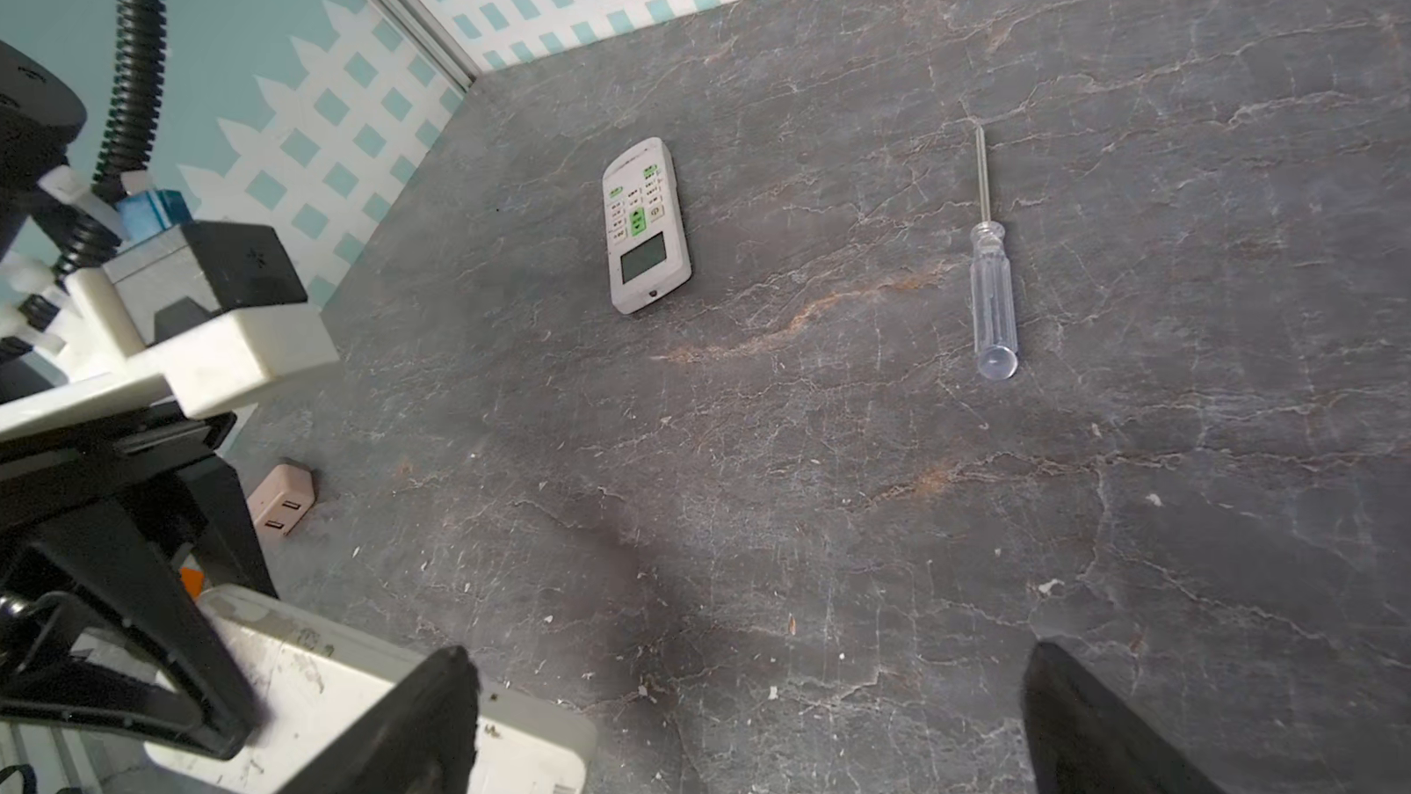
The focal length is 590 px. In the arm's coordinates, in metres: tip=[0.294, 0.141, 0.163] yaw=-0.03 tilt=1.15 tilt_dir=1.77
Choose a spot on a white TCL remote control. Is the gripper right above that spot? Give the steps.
White TCL remote control: pixel (649, 261)
Going straight down, the gripper lands at: (943, 753)
Error right in the image: about -0.133 m
Error up in the image: about 0.257 m
Image right, in the arm's axes = (cos(yaw), sin(yaw)) = (cos(-0.03), sin(-0.03)) = (1.000, -0.030)
Image up, in the arm's axes = (-sin(yaw), cos(yaw)) = (0.030, 1.000)
Move = error right * image right + error up * image up = -0.133 * (1.000, -0.030) + 0.257 * (0.030, 1.000) = (-0.125, 0.261) m
New position = tip + move = (0.294, 0.141) + (-0.125, 0.261) = (0.169, 0.402) m
Length of the move = sqrt((-0.125)^2 + 0.261^2) = 0.289 m
Lined up (within 0.02 m)? 0.289 >= 0.02, so no
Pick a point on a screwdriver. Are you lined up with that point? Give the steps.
Screwdriver: pixel (988, 273)
Going straight down, the gripper lands at: (943, 753)
Error right in the image: about 0.059 m
Error up in the image: about 0.171 m
Image right, in the arm's axes = (cos(yaw), sin(yaw)) = (cos(-0.03), sin(-0.03)) = (1.000, -0.030)
Image up, in the arm's axes = (-sin(yaw), cos(yaw)) = (0.030, 1.000)
Move = error right * image right + error up * image up = 0.059 * (1.000, -0.030) + 0.171 * (0.030, 1.000) = (0.064, 0.169) m
New position = tip + move = (0.294, 0.141) + (0.064, 0.169) = (0.358, 0.310) m
Length of the move = sqrt(0.064^2 + 0.169^2) = 0.181 m
Lined up (within 0.02 m)? 0.181 >= 0.02, so no
